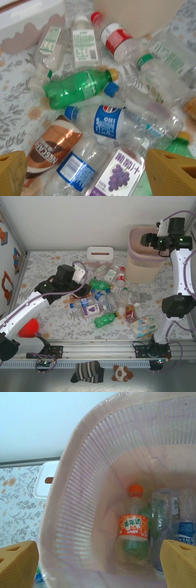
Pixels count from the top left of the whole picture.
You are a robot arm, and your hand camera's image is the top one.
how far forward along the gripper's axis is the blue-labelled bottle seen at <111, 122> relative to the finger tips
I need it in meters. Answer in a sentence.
The approach depth from the fingertips to the blue-labelled bottle seen at <111, 122> is about 0.16 m.
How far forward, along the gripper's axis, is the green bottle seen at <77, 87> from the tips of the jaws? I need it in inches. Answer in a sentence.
Ignoring sideways offset, the green bottle seen at <77, 87> is ahead of the fingertips along the tool axis by 9 in.
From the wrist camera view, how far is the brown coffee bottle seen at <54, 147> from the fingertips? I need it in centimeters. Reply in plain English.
Straight-line range from the fingertips to the brown coffee bottle seen at <54, 147>: 19 cm.
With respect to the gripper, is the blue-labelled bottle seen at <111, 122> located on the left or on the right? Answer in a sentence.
Compared with the jaws, the blue-labelled bottle seen at <111, 122> is off to the right.
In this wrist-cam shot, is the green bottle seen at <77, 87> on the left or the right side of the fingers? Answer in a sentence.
With respect to the fingers, the green bottle seen at <77, 87> is located on the left.
